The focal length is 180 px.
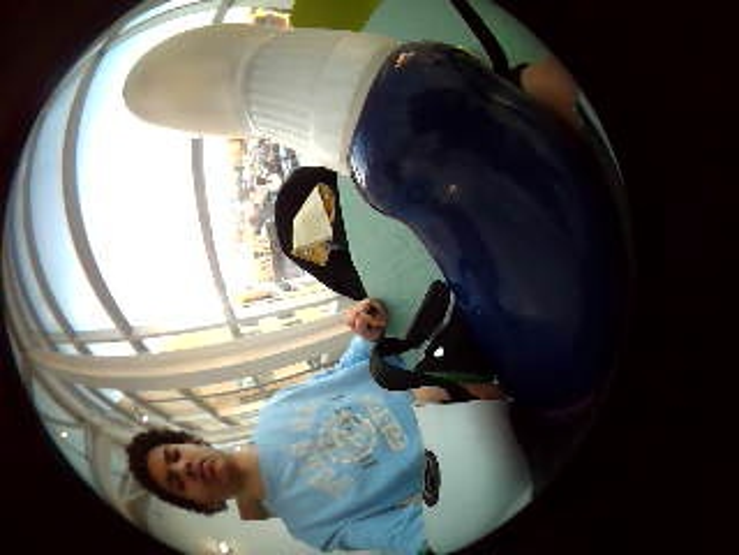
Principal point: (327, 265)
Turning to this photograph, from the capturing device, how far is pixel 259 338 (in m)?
1.423

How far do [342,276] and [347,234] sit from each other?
33.5 cm

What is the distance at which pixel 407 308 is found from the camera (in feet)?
1.047

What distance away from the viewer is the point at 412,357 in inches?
12.67

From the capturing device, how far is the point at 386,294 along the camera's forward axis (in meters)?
0.367

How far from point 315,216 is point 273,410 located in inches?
25.37

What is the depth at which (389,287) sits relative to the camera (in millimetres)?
357

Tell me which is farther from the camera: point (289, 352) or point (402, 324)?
point (289, 352)

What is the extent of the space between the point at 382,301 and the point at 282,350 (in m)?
1.246

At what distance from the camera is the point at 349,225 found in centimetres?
43.7

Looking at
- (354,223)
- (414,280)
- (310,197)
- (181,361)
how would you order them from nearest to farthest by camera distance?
(414,280) → (354,223) → (310,197) → (181,361)

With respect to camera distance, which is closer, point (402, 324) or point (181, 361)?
point (402, 324)

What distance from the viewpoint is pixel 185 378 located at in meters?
1.032

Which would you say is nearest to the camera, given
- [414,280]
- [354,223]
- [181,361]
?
[414,280]

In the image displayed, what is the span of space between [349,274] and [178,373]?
60.75 inches

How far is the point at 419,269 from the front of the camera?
28.2 cm

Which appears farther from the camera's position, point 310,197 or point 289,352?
point 289,352

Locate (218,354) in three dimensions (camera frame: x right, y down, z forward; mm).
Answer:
(-939, 773, 1282)

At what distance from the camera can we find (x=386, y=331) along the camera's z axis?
1.265 feet

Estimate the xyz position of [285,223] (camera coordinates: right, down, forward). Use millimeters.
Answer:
(-190, -189, 780)

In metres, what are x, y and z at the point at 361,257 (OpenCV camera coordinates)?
(0.081, -0.018, 0.423)

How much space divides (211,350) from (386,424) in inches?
60.65

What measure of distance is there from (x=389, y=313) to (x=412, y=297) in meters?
0.082
